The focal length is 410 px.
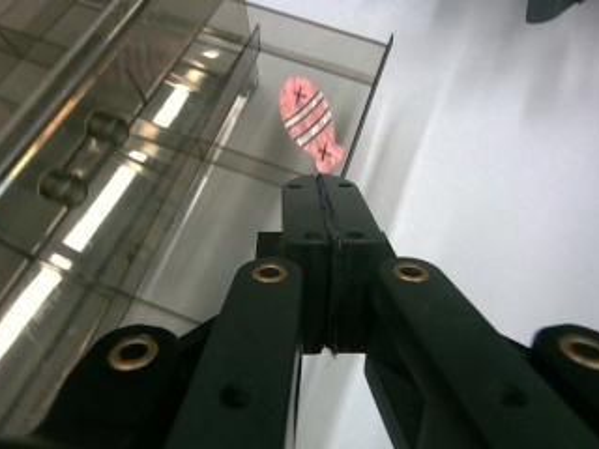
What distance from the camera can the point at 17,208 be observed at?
0.12 metres

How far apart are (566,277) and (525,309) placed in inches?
1.06

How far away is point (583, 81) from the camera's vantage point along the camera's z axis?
0.24 metres

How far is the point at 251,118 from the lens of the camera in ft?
0.80

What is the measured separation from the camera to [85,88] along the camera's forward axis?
0.13m

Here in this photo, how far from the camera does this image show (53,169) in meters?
0.12

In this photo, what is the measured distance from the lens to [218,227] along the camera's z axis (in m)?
0.21

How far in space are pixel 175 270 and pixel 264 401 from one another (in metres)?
0.16

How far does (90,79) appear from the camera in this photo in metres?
0.13

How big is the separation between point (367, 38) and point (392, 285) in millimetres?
235

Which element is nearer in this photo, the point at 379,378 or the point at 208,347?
the point at 208,347

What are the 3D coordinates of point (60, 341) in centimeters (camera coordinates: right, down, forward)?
(-9.7, 4.7, 16.0)

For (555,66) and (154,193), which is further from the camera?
(555,66)

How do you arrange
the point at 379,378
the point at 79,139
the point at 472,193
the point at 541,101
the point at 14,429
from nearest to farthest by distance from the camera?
the point at 379,378
the point at 79,139
the point at 14,429
the point at 472,193
the point at 541,101

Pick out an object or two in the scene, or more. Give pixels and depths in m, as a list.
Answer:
- drawer handle (83, 156): 0.130 m
- fish (309, 111): 0.192 m

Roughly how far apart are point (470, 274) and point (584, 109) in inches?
4.98

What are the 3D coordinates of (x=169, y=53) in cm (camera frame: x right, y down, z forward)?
(-5.3, -6.9, 16.1)

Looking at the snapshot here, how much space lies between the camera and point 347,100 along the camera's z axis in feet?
0.81
